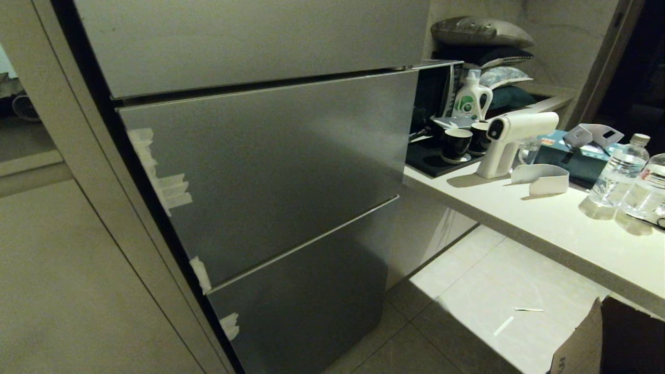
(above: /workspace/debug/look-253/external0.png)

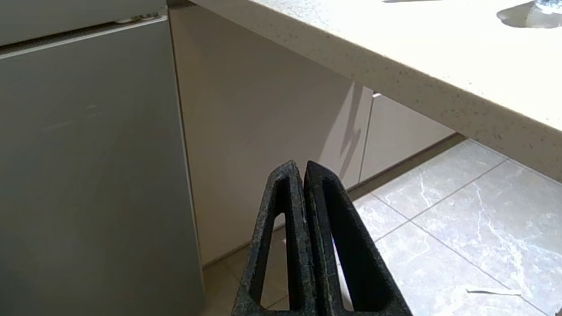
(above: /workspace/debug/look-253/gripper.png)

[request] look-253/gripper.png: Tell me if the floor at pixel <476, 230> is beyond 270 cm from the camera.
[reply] Nope.
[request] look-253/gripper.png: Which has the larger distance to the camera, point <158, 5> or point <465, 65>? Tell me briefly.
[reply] That would be point <158, 5>.
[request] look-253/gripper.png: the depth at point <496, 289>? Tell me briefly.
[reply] I'd say 113.2 cm.
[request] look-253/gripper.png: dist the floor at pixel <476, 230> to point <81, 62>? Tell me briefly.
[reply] About 114.8 cm.
